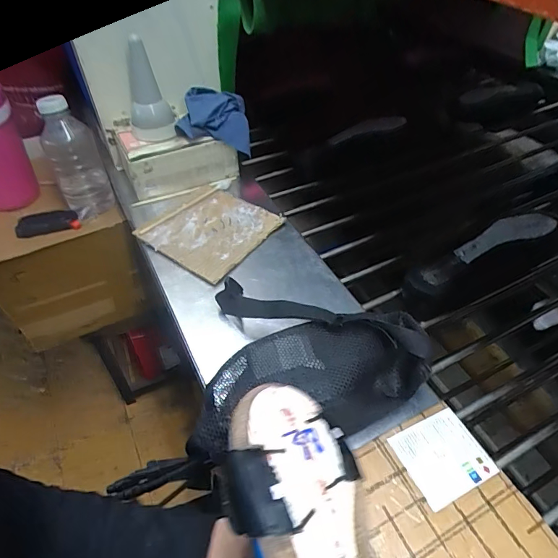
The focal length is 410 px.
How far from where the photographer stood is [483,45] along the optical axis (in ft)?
3.630

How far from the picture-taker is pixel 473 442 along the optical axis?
0.436m

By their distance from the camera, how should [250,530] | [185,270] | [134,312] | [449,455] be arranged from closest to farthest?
[250,530]
[449,455]
[185,270]
[134,312]

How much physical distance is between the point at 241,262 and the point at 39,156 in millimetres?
536

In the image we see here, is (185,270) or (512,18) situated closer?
(185,270)

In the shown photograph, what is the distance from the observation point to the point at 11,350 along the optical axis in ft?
4.767

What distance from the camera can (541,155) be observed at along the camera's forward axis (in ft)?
3.632

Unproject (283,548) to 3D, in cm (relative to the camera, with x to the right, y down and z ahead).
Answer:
(0.2, 13.9, 20.9)

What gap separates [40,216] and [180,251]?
1.161ft

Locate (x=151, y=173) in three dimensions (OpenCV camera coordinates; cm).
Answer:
(-21.9, -18.2, 69.9)

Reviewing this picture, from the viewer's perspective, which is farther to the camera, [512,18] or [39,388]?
[39,388]

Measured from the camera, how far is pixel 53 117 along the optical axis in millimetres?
738

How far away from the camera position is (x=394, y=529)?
380 millimetres

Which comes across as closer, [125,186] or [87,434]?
[125,186]

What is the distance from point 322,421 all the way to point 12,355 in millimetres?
1516

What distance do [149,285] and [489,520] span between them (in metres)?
0.795

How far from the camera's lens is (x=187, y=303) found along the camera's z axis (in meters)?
0.577

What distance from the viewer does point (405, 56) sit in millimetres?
1116

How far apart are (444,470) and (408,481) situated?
4.0cm

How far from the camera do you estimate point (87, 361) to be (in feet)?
4.483

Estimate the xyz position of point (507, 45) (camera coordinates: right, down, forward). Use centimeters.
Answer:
(62.7, -64.3, 111.9)

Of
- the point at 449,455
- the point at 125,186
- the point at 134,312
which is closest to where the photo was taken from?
the point at 449,455

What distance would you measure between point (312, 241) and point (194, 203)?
0.725ft
